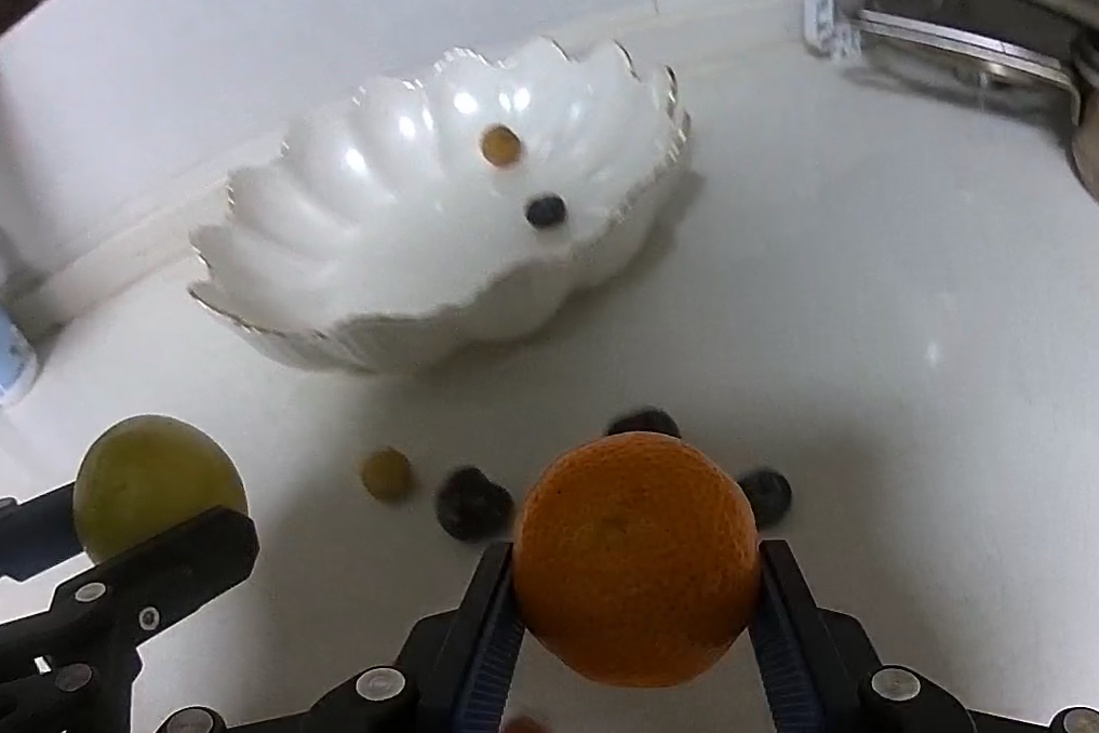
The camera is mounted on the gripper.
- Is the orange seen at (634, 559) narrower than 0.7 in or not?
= no
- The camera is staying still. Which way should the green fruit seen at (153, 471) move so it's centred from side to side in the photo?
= right
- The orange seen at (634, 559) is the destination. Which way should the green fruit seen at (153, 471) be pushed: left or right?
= right
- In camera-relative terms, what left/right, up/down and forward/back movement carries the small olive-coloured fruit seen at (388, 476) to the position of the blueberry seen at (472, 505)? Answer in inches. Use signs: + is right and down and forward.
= [1.6, 0.3, -0.8]
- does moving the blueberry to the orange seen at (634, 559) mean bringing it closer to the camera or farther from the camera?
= closer
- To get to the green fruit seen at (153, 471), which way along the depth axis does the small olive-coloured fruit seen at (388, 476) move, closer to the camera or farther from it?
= closer
